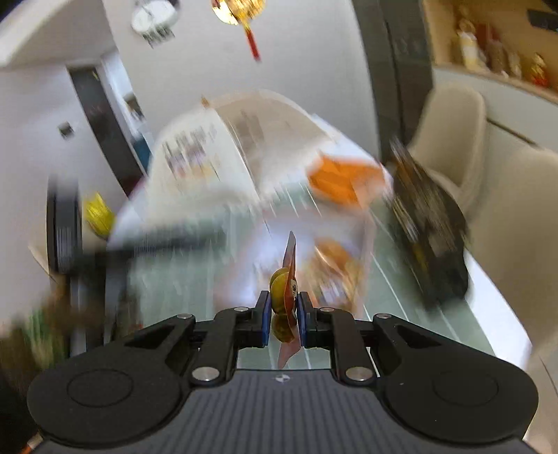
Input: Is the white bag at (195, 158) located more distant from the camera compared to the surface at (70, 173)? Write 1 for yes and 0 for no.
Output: 0
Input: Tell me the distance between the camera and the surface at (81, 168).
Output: Seen from the camera, the surface at (81, 168) lies at a depth of 7.3 feet.
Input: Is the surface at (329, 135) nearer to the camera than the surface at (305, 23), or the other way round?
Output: Between the surface at (305, 23) and the surface at (329, 135), the one more in the foreground is the surface at (329, 135).
